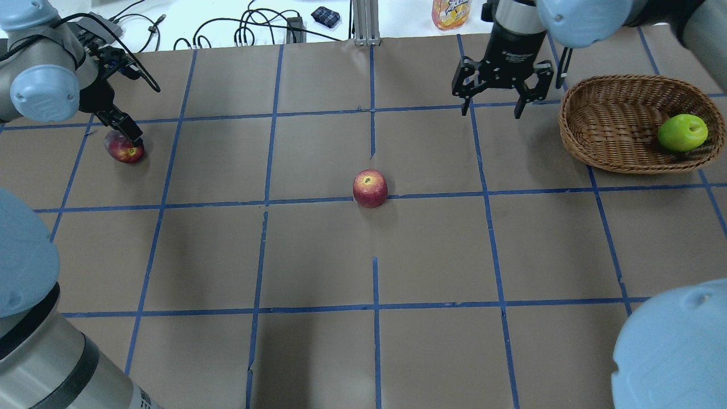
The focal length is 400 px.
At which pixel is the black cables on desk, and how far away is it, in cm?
(258, 26), 123.1 cm
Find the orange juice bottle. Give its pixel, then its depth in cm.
(446, 15), 115.2 cm
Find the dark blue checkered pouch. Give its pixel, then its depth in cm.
(328, 18), 120.9 cm
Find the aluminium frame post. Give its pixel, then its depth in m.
(365, 12), 0.969 m
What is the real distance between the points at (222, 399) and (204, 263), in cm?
27.1
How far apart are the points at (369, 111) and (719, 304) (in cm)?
85.7
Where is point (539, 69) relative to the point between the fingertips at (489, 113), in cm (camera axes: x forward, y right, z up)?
-8.8, 4.9, 4.8
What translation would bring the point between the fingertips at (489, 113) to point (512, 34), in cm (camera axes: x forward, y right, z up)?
-15.6, -1.9, 7.1
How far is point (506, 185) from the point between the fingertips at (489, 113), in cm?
23.4
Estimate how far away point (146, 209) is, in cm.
90.3
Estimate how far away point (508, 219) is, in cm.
84.5
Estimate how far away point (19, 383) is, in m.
0.32
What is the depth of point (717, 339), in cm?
18.4
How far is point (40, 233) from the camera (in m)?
0.33
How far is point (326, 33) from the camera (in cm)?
120.1
